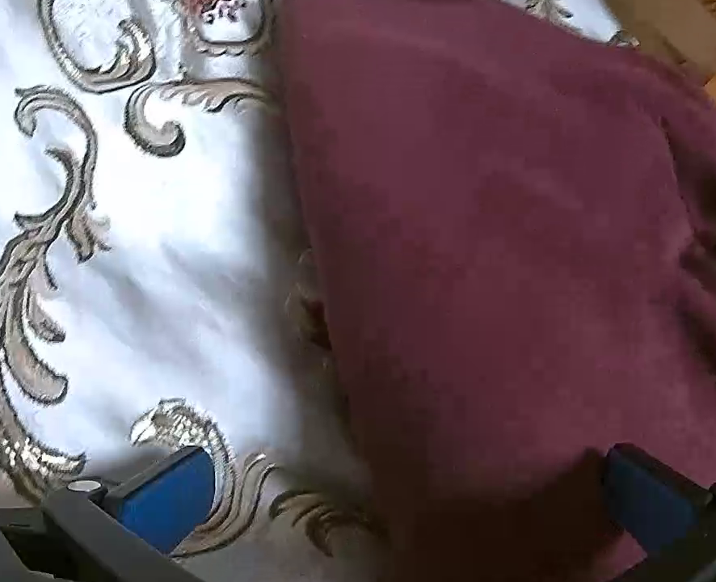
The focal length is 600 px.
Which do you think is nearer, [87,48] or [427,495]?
[427,495]

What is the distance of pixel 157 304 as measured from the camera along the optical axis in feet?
0.594

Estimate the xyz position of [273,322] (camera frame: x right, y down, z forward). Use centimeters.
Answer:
(-2.7, 1.0, 19.3)

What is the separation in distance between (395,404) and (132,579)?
8.5 centimetres

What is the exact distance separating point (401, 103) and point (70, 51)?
5.20 inches

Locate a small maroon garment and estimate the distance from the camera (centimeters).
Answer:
(507, 234), 17.5 centimeters

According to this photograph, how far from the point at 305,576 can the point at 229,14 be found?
9.12 inches

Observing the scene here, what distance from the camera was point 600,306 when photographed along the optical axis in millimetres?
169

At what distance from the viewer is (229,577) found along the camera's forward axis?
0.145 m

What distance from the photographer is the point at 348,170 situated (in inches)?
7.24

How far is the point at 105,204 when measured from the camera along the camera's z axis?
19.4 centimetres

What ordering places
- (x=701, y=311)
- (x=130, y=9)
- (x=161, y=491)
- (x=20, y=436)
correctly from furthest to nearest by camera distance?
(x=130, y=9), (x=701, y=311), (x=20, y=436), (x=161, y=491)

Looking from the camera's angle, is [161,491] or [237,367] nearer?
[161,491]

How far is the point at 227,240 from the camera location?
204mm

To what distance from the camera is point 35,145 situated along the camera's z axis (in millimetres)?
191

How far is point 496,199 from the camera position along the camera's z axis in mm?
182

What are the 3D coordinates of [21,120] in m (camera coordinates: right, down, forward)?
(-0.124, -0.062, 0.191)

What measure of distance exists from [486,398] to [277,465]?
0.067 meters
